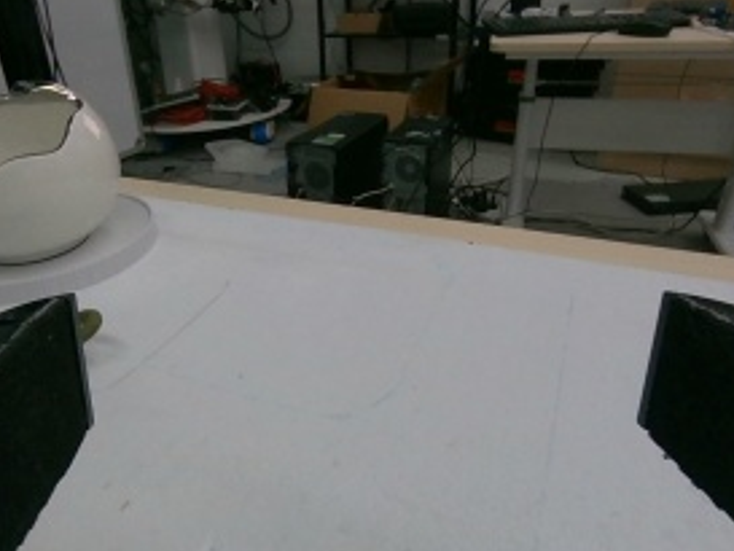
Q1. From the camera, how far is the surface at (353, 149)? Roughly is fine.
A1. Its depth is about 1737 millimetres.

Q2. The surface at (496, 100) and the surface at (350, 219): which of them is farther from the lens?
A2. That would be the surface at (496, 100).

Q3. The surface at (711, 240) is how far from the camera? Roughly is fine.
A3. 1902 millimetres.

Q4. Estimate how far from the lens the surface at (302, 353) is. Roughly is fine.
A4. Close to 308 millimetres.

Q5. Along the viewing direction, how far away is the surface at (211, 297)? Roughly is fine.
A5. About 360 millimetres from the camera.

